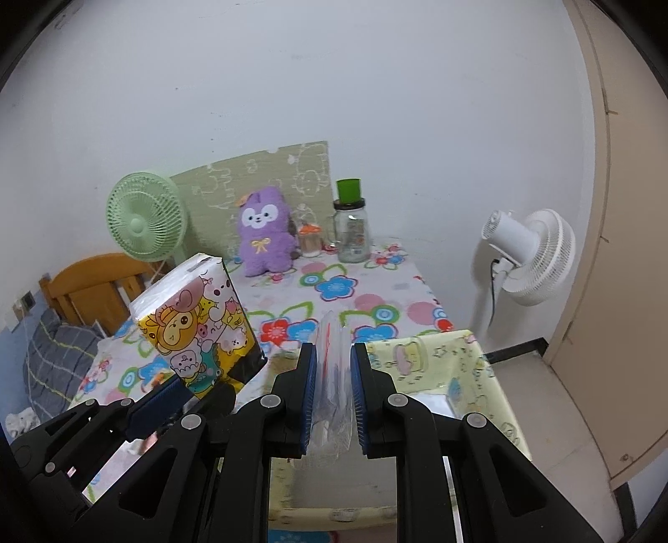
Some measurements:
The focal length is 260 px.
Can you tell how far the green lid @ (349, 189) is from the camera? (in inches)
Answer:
20.0
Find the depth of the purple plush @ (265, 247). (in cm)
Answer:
56.6
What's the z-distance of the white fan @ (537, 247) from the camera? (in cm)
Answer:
50.8
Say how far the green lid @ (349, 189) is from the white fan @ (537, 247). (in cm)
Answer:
50.8
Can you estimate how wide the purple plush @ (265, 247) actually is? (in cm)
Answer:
11.8
